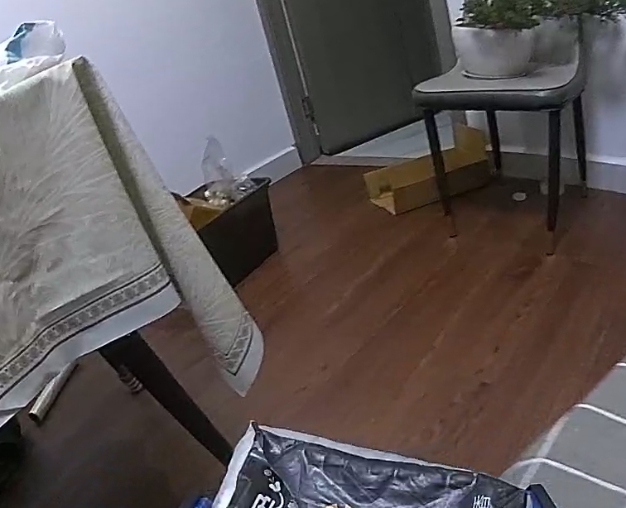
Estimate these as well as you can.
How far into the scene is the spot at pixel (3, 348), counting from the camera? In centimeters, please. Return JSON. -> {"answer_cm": 43.0}
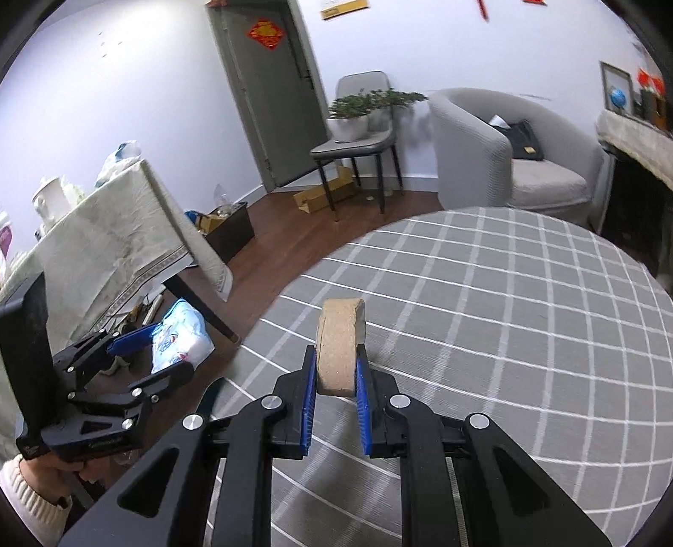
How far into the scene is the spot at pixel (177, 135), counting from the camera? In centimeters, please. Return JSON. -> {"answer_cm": 145.1}
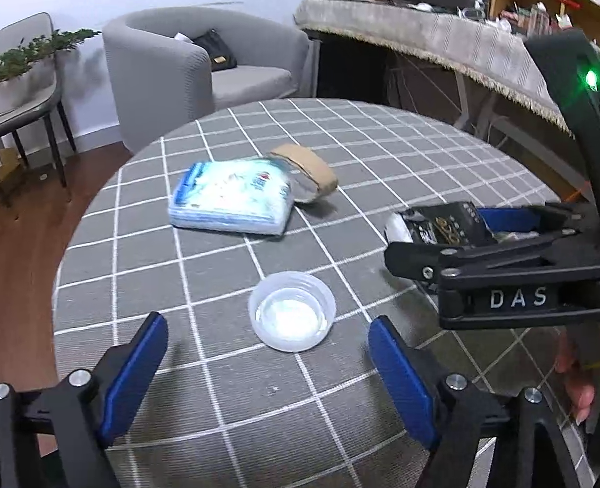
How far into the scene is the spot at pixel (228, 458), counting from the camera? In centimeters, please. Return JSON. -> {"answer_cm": 9.4}
